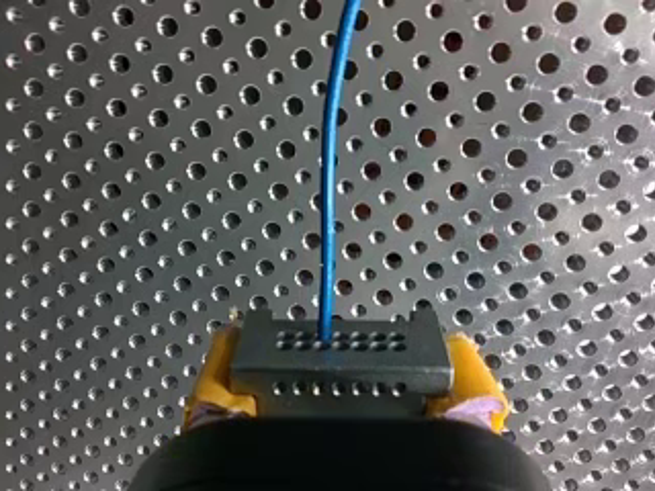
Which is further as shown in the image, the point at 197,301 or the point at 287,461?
the point at 197,301

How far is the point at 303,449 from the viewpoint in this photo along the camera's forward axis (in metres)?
0.078

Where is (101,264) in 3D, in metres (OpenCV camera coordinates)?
(-0.116, 0.010, 0.318)

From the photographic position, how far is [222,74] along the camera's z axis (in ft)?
0.902

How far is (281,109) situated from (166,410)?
182 millimetres

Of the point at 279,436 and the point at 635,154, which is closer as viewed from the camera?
the point at 279,436

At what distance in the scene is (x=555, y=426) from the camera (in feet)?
1.024

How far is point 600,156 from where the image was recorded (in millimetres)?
265

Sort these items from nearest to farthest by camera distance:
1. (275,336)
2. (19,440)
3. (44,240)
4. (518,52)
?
(275,336) < (518,52) < (44,240) < (19,440)

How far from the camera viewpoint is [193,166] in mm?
295

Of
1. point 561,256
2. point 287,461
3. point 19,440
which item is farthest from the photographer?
point 19,440

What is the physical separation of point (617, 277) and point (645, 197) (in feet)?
0.130

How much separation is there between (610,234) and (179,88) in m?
0.204

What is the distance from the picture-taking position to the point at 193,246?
12.24 inches

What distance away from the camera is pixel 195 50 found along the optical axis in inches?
10.74

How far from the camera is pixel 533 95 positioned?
0.852 ft

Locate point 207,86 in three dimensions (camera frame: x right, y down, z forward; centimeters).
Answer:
(-5.4, -7.2, 28.2)

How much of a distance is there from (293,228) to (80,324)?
0.429ft

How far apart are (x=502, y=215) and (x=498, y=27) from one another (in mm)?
80

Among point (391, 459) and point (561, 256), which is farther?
point (561, 256)

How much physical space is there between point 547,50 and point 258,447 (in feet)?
0.742

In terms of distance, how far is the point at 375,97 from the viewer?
269 mm

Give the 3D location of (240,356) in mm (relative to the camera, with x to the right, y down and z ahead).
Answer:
(-17, 21, 117)
